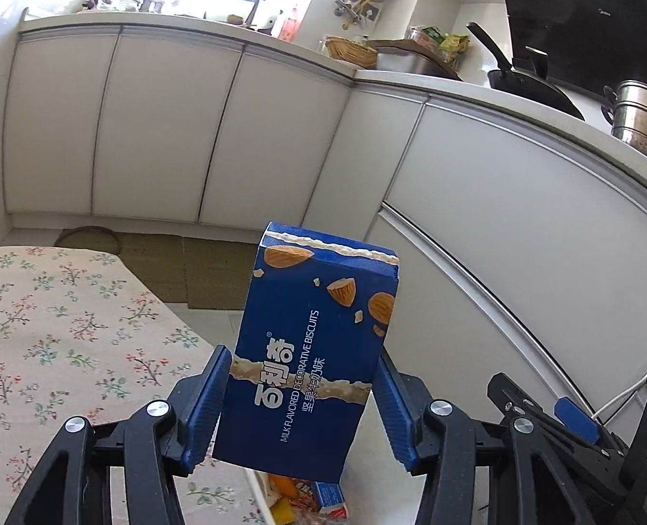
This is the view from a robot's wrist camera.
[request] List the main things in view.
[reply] A blue biscuit box, a black and blue gripper, white cabinets, a countertop, a black frying pan, a woven basket, metal containers and a floral-patterned cloth are in view.
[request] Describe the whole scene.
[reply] A black gripper with blue pads holds a dark blue box of biscuits with almonds pictured on it. Behind it is a kitchen with white cabinets and a curved countertop holding a black frying pan and other items. A pale cloth with a floral pattern covers a surface on the left.
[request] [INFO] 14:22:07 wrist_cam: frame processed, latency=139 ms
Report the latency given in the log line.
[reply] The logged latency is 139 ms.
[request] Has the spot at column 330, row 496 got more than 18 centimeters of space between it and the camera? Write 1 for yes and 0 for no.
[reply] 1
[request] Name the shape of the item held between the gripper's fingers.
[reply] A rectangular box
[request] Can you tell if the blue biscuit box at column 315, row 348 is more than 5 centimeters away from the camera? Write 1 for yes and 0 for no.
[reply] 1
